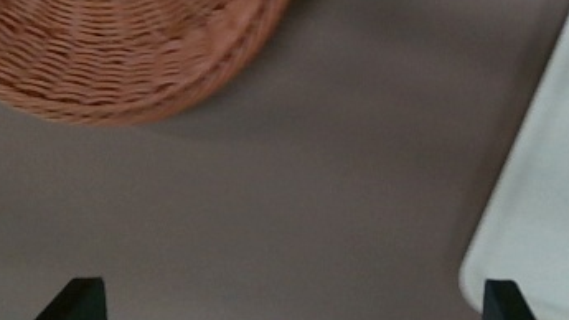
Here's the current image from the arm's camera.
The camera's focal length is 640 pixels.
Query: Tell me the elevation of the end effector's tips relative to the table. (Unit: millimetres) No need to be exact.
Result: 262 mm
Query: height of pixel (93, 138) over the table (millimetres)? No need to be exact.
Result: 0 mm
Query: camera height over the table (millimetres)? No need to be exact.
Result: 398 mm
